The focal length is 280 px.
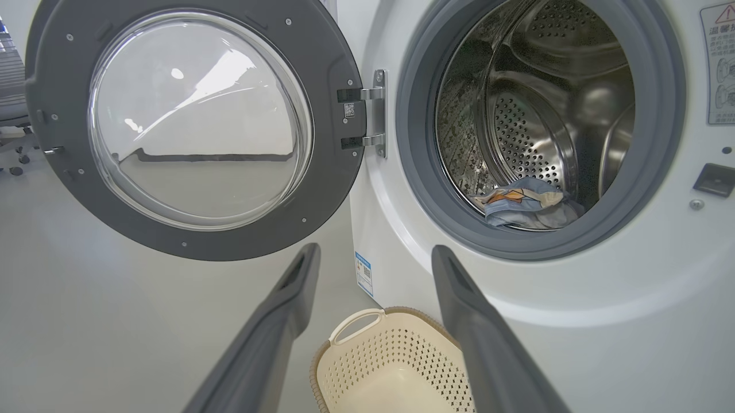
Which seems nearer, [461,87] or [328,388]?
[328,388]

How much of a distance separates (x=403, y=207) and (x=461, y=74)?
0.29 m

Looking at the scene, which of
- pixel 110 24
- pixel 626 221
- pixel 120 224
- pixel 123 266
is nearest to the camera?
pixel 626 221

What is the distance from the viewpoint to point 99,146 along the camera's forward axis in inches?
13.11

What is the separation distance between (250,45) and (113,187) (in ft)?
0.82

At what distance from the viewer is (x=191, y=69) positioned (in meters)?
0.33

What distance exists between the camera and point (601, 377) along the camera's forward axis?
11.41 inches

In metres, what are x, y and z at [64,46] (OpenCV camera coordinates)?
(-0.366, -0.193, 0.316)

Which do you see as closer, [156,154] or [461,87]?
[156,154]

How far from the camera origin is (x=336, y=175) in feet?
1.57

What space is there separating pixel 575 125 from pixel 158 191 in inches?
28.51

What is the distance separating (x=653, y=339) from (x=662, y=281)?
0.06 m

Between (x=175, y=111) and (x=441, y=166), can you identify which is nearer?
(x=175, y=111)

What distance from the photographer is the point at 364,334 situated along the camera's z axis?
48.9cm

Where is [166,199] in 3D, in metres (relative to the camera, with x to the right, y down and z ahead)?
(-0.275, -0.009, 0.381)

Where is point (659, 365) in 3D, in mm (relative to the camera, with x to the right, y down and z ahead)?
(270, 148, 242)

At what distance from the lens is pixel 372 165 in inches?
20.56

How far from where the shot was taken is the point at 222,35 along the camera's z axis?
333 mm

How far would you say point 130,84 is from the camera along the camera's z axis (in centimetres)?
32.3

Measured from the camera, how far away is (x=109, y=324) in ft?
2.03

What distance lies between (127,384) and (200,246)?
316mm

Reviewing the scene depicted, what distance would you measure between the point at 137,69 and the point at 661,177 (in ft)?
1.77

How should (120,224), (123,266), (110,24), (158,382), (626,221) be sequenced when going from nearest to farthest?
(626,221)
(110,24)
(120,224)
(158,382)
(123,266)
